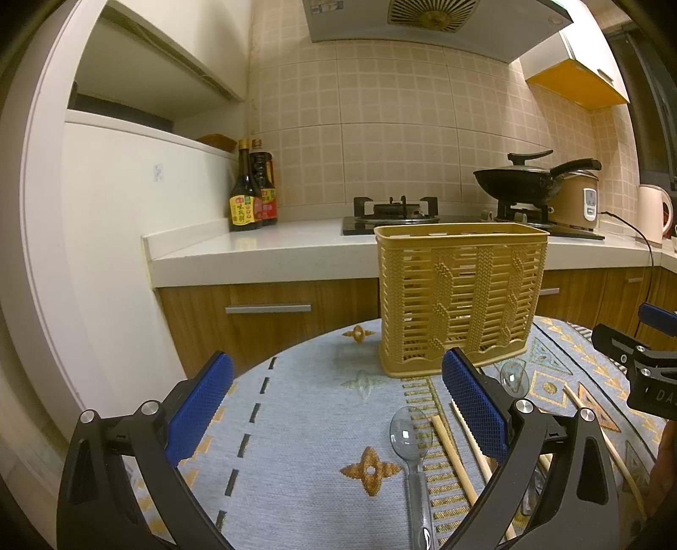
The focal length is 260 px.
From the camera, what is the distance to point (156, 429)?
5.3 cm

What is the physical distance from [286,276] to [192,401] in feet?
1.03

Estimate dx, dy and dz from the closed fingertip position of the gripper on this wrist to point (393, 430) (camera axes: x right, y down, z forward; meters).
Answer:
(0.046, 0.091, 0.059)

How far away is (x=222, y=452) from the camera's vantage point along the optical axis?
17.0 centimetres

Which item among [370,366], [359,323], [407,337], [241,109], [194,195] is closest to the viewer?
[407,337]

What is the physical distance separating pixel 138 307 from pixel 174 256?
0.11 meters

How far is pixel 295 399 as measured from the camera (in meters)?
0.24

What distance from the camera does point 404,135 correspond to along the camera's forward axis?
0.83 meters

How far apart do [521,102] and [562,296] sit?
972mm

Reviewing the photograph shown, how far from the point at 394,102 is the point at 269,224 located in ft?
2.14

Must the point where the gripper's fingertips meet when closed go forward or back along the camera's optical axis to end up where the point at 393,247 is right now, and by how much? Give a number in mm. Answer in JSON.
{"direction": "forward", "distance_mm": 81}

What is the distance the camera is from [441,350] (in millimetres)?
244

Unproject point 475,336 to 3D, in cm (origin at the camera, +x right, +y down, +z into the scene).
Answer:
(14.1, 5.8, 23.8)

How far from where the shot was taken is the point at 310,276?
1.237ft

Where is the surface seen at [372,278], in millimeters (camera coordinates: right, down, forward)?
(50, -4, 380)

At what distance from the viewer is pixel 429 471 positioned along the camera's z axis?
146 mm

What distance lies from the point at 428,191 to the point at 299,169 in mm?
486

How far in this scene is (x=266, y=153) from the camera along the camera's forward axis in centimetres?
75.1

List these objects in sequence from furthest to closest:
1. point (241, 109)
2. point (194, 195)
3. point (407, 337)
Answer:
point (241, 109)
point (194, 195)
point (407, 337)

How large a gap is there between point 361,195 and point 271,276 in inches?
24.99

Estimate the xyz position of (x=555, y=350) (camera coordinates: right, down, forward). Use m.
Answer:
(0.276, 0.089, 0.237)

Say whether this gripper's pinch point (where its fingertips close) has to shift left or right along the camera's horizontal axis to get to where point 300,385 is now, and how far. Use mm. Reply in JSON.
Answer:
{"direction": "left", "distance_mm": 41}

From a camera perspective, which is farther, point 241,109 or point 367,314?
point 241,109

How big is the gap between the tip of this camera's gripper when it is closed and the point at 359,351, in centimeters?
18.8

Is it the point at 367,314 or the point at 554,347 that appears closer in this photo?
the point at 554,347

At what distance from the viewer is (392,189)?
0.90 meters

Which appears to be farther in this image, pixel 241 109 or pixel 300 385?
pixel 241 109
